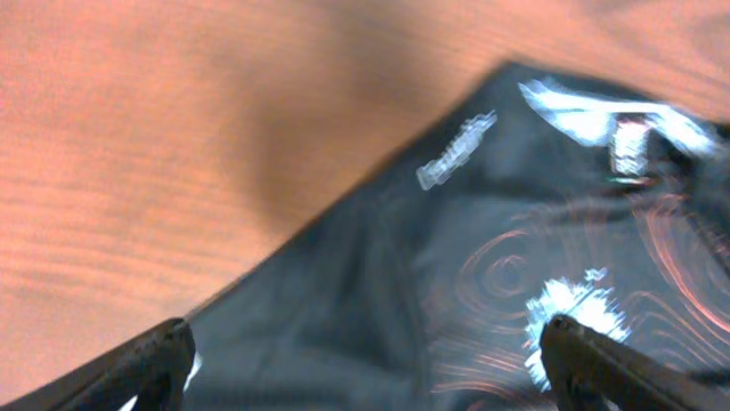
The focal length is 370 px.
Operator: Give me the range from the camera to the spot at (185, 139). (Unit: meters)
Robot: 0.229 m
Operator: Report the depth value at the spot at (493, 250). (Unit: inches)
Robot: 9.7 in
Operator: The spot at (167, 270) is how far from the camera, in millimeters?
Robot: 218 mm
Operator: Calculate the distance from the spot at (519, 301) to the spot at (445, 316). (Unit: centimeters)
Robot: 5.2 cm
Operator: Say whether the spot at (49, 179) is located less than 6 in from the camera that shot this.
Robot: No
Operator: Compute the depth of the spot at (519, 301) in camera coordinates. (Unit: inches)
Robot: 9.7 in
